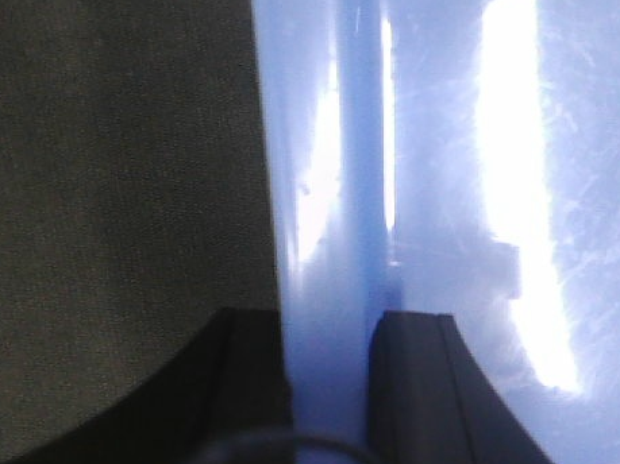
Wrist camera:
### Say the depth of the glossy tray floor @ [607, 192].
15.1 cm.

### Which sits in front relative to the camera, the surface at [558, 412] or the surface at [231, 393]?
The surface at [231, 393].

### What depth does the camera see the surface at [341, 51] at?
10.0 cm.

